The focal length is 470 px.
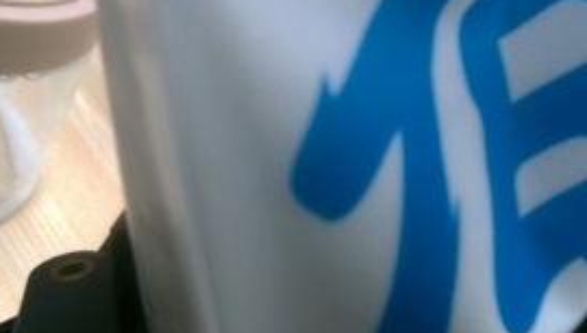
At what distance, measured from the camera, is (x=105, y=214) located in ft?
0.614

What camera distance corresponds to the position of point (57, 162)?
0.619 feet

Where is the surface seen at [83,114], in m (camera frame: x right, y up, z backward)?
(-0.095, 0.024, -0.211)

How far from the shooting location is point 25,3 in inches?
3.89

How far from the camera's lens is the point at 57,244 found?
168 mm

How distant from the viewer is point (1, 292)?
149mm

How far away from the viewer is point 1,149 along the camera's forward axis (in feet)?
0.579

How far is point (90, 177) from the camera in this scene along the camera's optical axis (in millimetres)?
193

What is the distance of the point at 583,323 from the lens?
6.9 cm

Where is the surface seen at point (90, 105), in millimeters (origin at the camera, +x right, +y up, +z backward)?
(-94, 28, -216)

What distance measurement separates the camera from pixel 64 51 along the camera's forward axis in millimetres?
112
